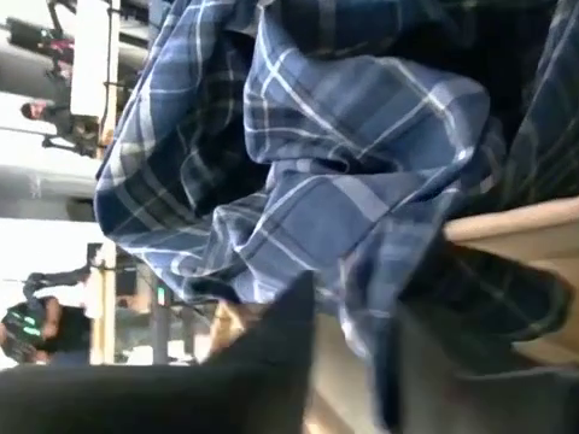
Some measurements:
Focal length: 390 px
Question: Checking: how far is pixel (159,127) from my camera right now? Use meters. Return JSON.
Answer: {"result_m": 0.155}

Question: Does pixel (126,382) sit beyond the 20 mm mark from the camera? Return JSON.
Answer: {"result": true}

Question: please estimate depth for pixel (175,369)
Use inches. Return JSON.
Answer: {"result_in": 1.4}

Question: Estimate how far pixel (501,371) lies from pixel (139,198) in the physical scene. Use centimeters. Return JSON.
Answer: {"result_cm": 14.6}

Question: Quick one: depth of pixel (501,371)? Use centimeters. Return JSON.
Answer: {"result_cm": 5.5}

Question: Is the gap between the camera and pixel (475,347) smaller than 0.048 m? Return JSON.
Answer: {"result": false}

